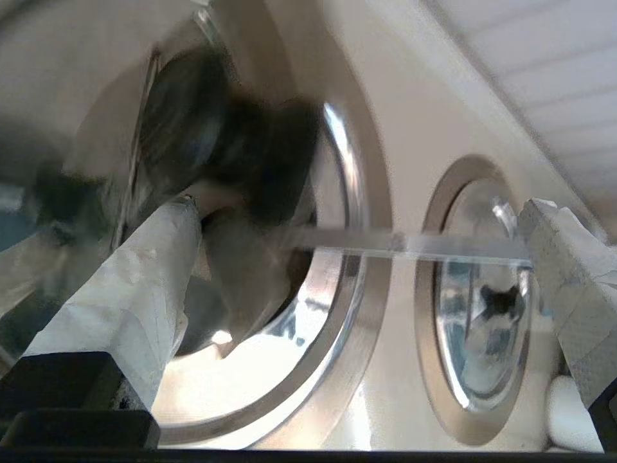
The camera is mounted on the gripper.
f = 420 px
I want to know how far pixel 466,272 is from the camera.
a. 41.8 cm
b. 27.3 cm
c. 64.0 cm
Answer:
a. 41.8 cm
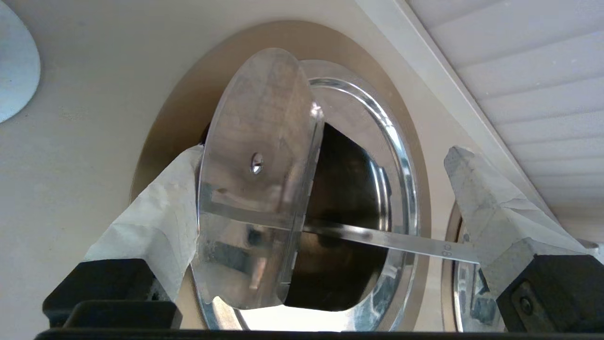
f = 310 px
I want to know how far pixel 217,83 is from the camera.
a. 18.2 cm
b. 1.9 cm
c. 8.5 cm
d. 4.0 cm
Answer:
a. 18.2 cm
